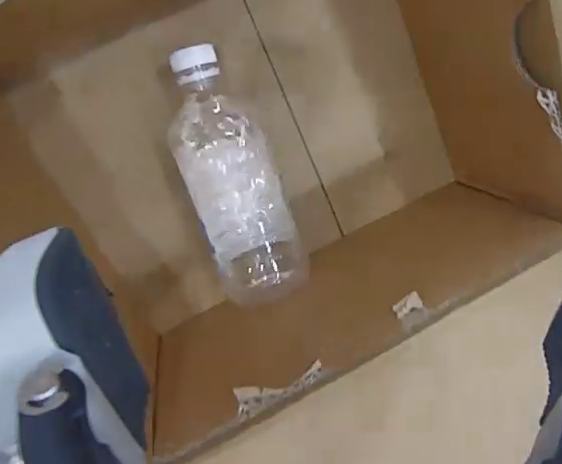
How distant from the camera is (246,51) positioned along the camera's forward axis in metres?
0.361

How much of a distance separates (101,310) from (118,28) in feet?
0.933

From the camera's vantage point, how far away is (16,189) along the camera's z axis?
0.955 feet

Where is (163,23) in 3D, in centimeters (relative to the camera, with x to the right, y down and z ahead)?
(-8.2, -14.5, 34.4)

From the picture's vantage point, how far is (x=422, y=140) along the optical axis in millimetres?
404

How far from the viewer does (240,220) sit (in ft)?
1.115

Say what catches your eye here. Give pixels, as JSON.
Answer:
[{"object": "clear plastic bottle", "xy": [230, 180]}]

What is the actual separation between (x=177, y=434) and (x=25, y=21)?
0.740 feet

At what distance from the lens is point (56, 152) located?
0.351 meters

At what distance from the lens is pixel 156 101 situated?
360mm

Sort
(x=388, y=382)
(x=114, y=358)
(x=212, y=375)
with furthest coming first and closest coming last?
1. (x=212, y=375)
2. (x=388, y=382)
3. (x=114, y=358)

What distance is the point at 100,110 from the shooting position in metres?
0.353

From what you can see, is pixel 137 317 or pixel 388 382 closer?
pixel 388 382

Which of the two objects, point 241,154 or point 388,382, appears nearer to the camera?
point 388,382

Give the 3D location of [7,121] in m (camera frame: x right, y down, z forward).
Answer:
(-0.175, -0.071, 0.325)

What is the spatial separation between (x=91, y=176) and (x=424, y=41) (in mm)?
265

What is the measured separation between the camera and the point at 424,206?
1.325 feet

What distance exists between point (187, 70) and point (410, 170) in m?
0.202
